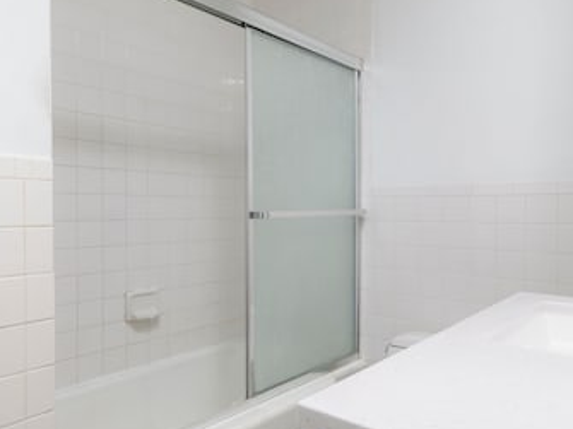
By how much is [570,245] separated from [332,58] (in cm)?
131

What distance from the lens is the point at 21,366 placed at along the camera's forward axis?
1041mm

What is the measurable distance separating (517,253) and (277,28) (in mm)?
1357

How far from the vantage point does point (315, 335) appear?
2234 mm

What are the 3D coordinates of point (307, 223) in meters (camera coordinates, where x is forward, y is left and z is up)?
(2.20, -0.10, -0.04)

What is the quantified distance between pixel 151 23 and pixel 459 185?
1607mm

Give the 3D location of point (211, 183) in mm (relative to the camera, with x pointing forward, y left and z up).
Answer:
(2550, 389, 161)

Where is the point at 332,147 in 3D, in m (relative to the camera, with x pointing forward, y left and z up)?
(2.35, -0.23, 0.32)

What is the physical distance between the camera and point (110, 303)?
84.1 inches

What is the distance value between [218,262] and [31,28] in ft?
5.45

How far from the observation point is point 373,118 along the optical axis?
8.03 ft

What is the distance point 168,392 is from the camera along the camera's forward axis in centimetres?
227

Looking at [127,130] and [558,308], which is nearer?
[558,308]

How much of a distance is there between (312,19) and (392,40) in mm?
520

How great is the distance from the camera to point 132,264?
87.4 inches

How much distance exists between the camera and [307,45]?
6.97 ft

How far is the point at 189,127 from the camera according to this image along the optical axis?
2.45 metres

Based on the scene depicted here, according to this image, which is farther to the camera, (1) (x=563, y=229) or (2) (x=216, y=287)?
(2) (x=216, y=287)

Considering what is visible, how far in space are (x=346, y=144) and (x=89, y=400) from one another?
5.34ft

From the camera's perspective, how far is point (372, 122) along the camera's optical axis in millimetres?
2453

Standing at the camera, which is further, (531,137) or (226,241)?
(226,241)

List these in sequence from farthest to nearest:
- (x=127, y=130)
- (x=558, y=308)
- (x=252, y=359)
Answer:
(x=127, y=130) → (x=252, y=359) → (x=558, y=308)

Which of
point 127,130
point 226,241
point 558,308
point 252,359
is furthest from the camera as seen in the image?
point 226,241
